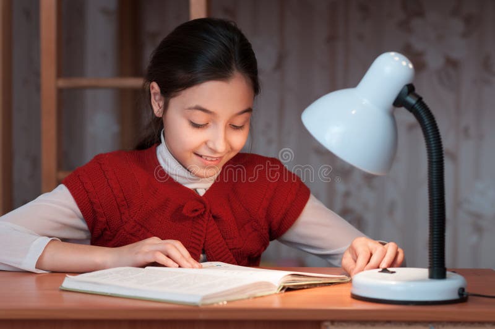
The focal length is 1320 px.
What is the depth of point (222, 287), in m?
1.798
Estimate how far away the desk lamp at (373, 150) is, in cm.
174.4
